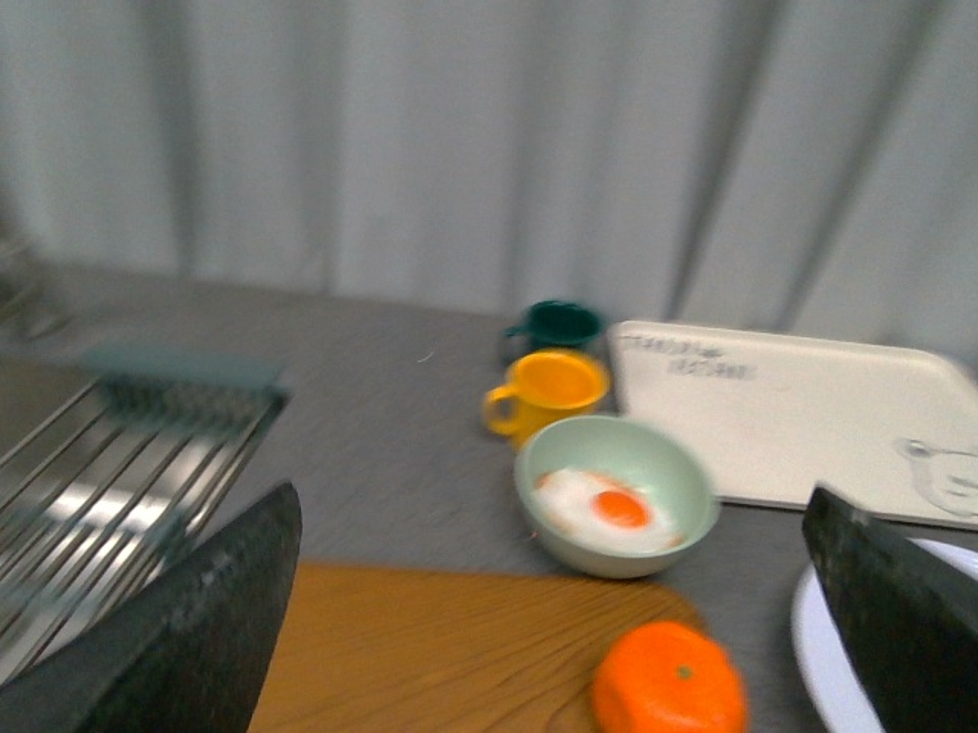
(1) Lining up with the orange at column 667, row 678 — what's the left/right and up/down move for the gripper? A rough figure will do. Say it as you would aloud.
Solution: Right: eight centimetres, down: twenty centimetres
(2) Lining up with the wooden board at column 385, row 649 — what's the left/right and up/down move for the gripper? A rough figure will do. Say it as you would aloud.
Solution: Left: seven centimetres, down: twenty-four centimetres
